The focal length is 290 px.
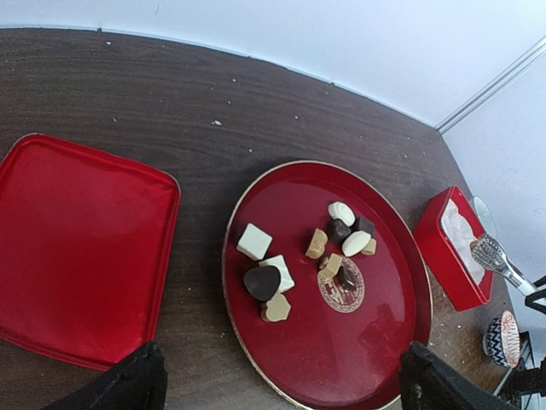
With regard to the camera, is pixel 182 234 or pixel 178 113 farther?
pixel 178 113

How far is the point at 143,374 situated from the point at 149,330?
14.2 cm

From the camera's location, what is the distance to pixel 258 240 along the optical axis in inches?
10.64

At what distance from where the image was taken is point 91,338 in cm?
17.6

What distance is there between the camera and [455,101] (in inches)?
28.39

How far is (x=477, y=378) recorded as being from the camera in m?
0.380

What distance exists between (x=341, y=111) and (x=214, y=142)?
28.8 cm

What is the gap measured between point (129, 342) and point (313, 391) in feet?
0.577

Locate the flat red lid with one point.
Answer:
(77, 248)

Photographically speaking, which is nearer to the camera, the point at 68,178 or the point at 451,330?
the point at 68,178

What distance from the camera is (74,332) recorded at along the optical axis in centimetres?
17.1

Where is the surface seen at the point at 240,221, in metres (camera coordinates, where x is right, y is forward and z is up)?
(-0.041, 0.289, -0.008)

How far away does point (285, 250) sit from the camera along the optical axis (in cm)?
30.3

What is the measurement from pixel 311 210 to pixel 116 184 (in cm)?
22.3

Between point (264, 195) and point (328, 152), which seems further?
point (328, 152)

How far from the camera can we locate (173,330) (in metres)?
0.214

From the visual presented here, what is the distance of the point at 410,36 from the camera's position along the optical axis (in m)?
0.493

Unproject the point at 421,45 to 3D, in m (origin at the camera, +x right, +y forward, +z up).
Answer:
(0.320, 0.519, 0.379)
